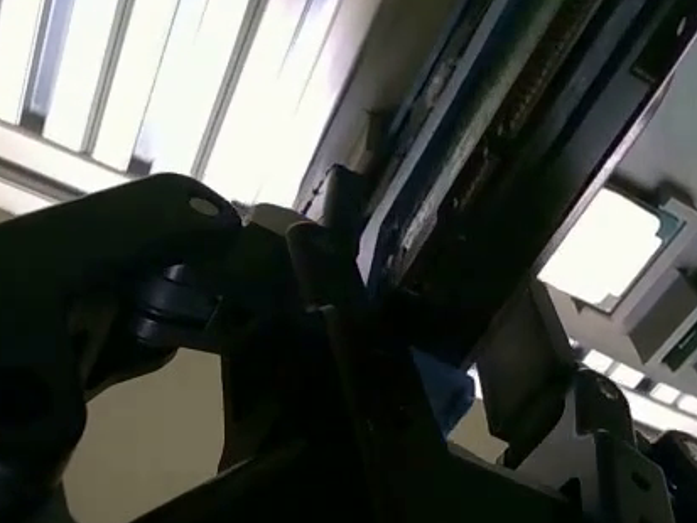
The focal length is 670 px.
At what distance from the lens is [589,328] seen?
26.8cm

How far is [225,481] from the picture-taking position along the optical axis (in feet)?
0.245

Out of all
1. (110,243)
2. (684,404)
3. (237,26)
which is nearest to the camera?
(110,243)

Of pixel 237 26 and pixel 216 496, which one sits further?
pixel 237 26

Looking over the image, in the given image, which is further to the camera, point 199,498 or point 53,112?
point 53,112

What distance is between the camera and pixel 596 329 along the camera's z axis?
0.881 feet

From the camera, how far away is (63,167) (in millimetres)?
265

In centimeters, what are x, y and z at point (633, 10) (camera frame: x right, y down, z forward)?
(3.4, -3.0, 7.7)

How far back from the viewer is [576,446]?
99mm

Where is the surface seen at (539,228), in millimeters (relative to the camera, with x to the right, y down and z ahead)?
(26, -5, 91)

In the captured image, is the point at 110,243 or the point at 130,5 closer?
the point at 110,243

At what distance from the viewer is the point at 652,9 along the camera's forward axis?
76mm

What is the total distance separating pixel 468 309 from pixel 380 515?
0.039m

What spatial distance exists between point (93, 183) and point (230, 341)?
18.3 cm

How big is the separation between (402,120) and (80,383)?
0.552 ft

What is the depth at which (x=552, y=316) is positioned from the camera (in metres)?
0.140

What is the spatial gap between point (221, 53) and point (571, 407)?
178mm

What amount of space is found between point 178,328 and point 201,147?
0.538 ft

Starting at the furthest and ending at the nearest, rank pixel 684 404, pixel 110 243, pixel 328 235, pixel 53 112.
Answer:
1. pixel 684 404
2. pixel 53 112
3. pixel 328 235
4. pixel 110 243

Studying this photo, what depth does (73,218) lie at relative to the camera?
3.72 inches

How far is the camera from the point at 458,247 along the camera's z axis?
9.5 centimetres

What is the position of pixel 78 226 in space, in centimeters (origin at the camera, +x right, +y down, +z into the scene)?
(-3.6, -0.5, 9.4)

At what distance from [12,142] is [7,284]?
20.7 cm
